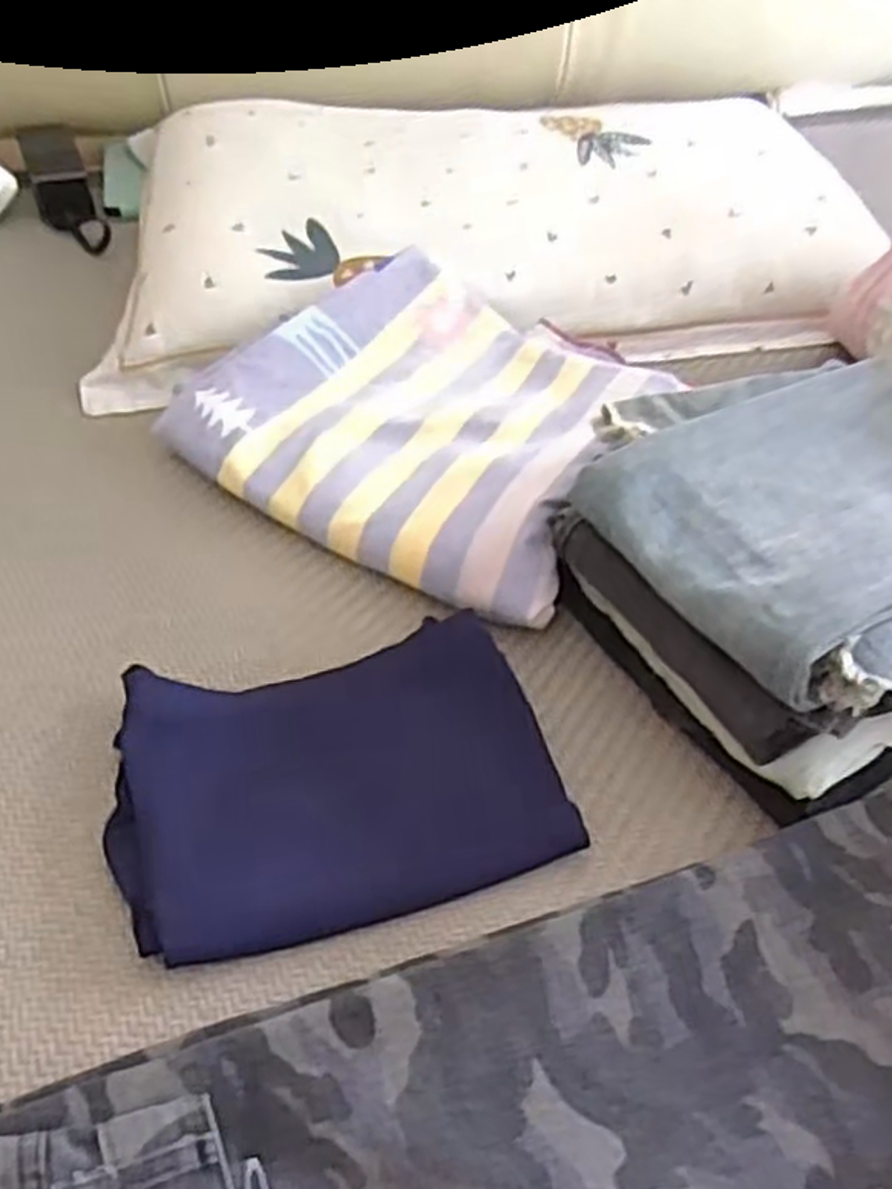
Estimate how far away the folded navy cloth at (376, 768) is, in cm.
54.6
